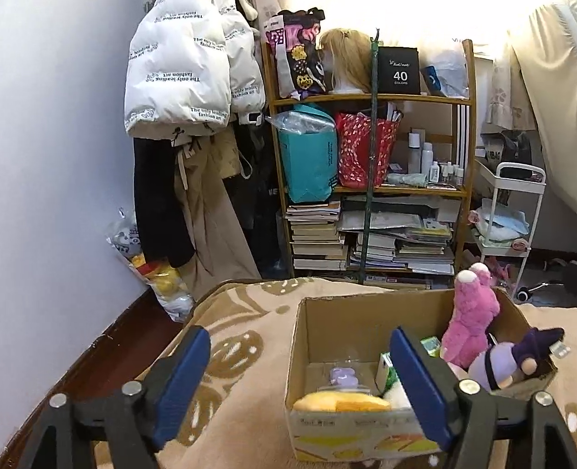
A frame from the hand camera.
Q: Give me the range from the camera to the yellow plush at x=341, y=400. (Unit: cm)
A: It's roughly 19.4 cm from the lens.
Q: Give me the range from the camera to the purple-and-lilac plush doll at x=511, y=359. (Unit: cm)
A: It's roughly 16.0 cm from the lens.
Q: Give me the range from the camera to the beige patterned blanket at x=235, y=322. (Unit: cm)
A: It's roughly 44.8 cm from the lens.
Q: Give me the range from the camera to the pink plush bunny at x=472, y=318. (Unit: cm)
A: It's roughly 23.1 cm from the lens.
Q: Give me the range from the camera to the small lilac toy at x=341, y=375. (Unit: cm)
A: It's roughly 29.2 cm from the lens.
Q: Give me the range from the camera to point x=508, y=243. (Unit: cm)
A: It's roughly 73.1 cm from the lens.
